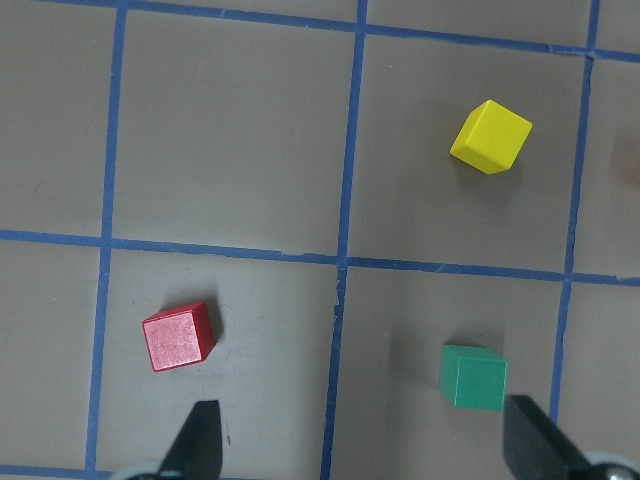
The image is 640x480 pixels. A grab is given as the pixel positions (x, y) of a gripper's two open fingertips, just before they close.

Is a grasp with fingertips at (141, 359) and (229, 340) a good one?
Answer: Yes

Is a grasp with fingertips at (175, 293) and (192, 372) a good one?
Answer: Yes

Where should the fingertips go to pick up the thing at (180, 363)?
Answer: [[164, 292], [199, 375]]

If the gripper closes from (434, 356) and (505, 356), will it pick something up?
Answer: Yes

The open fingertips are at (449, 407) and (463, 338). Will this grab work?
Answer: Yes

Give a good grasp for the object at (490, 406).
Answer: [[465, 331], [481, 415]]

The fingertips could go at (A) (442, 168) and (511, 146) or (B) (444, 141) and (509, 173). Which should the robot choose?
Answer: B

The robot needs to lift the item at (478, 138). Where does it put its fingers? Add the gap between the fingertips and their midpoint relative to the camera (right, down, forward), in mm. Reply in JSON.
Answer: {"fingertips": [[465, 176], [504, 103]], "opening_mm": 83, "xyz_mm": [165, -103, 470]}

